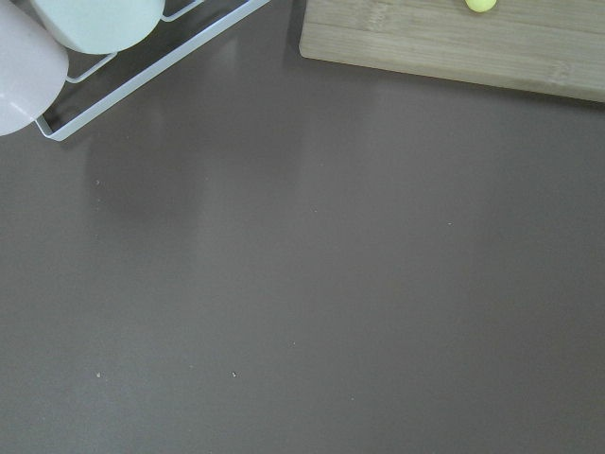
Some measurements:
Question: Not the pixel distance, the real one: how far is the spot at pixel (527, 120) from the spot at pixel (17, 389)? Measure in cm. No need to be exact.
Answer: Approximately 45 centimetres.

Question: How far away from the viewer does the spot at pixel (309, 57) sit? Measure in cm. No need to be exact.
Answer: Approximately 33 centimetres.

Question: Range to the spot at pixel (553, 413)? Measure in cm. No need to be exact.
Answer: Approximately 32 centimetres.

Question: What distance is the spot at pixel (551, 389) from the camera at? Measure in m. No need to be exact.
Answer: Approximately 0.32 metres.

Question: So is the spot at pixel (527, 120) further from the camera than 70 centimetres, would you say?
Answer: No.

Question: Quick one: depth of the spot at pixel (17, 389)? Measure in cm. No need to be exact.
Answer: Approximately 36 centimetres.

